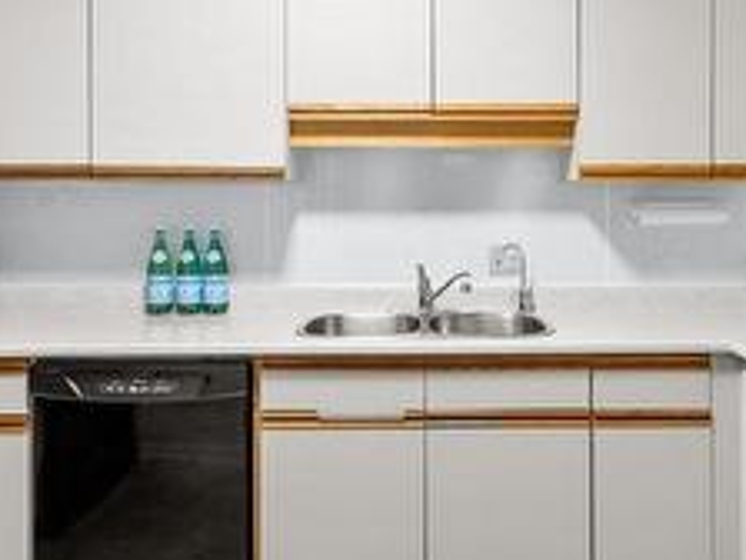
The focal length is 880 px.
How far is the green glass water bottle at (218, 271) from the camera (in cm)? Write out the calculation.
Endpoints: (216, 229), (216, 314)
Physical size ≈ 28.3 cm
Apparent size = 314 − 229 = 85 px
Distance = focal length × physical size / apparent size = 880 × 28.3 / 85 = 293.0 cm
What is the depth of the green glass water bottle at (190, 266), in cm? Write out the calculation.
Endpoints: (188, 230), (188, 314)
Physical size ≈ 28.2 cm
Apparent size = 314 − 230 = 84 px
Distance = focal length × physical size / apparent size = 880 × 28.2 / 84 = 295.4 cm
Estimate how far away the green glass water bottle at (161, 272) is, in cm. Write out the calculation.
Endpoints: (159, 229), (159, 316)
Physical size ≈ 28.9 cm
Apparent size = 316 − 229 = 87 px
Distance = focal length × physical size / apparent size = 880 × 28.9 / 87 = 292.3 cm
